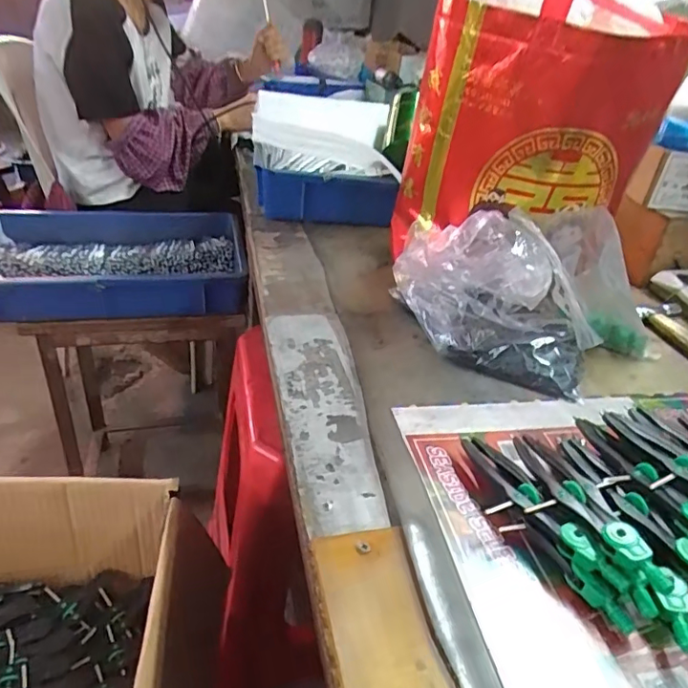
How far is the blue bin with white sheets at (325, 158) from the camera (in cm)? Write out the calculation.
Edge pixels: (254, 171), (399, 171)
Real span ~ 22.9 cm
Apparent span = 399 - 254 = 145 px
Focal length ~ 550 px
Distance = focal length * real span / apparent span = 550 * 22.9 / 145 = 86.9 cm
